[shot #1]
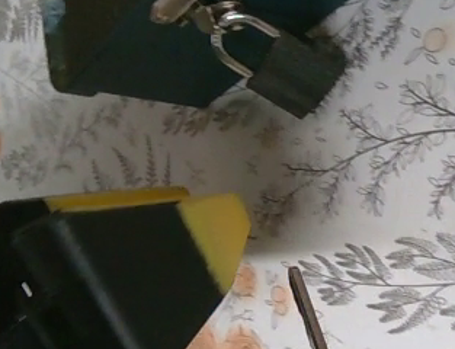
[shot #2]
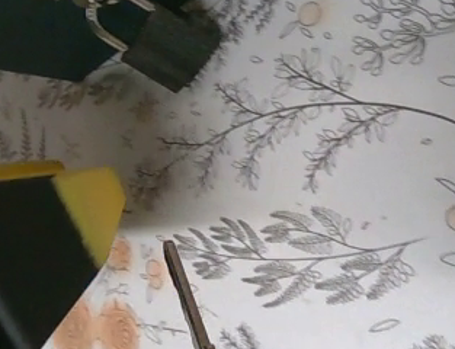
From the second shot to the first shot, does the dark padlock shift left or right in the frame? Right.
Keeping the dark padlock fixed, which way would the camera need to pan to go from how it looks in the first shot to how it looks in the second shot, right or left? Right.
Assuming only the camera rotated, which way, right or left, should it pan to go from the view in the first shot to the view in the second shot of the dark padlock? Right.
